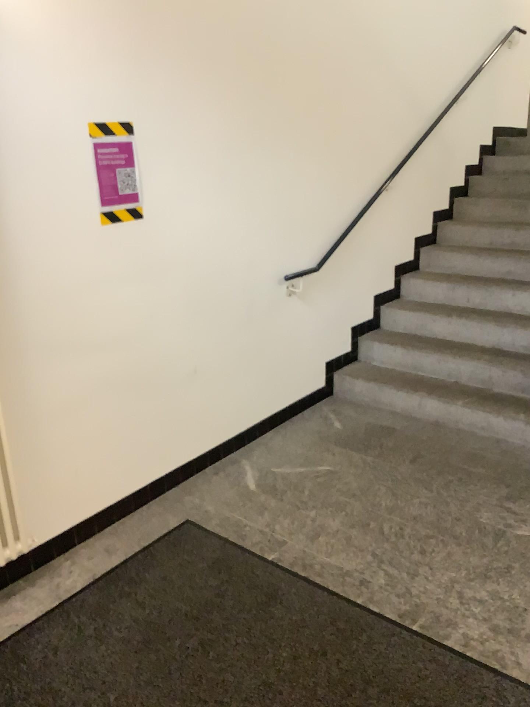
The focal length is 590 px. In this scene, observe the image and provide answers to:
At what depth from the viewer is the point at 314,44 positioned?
10.3 ft

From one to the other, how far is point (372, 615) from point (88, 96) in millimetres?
2082

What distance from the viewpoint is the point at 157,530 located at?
250 cm

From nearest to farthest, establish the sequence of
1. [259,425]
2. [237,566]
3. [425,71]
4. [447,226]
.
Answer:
[237,566]
[259,425]
[425,71]
[447,226]

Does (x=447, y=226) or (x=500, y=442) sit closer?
(x=500, y=442)

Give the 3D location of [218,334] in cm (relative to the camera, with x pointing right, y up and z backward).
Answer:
(-23, 6, -295)

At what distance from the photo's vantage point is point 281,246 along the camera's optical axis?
10.6 ft

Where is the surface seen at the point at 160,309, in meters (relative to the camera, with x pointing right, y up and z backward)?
(-0.46, 0.16, -2.62)

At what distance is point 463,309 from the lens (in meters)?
3.95

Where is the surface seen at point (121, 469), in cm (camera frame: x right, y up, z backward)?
(-63, -54, -260)

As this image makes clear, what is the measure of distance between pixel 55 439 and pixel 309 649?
1.20 m

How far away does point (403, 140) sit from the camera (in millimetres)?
4133

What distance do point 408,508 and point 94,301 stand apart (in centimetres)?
161

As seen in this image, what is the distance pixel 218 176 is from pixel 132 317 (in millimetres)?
793

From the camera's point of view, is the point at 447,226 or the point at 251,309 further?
the point at 447,226

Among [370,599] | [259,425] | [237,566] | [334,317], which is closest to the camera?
[370,599]

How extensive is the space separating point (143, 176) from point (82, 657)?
69.5 inches

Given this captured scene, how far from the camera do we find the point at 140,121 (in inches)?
92.4

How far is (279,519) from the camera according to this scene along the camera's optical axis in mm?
2578

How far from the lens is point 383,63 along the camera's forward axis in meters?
3.74

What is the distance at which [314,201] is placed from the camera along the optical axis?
11.2ft

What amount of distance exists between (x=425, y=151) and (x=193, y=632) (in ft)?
11.6

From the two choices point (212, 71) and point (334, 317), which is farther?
point (334, 317)
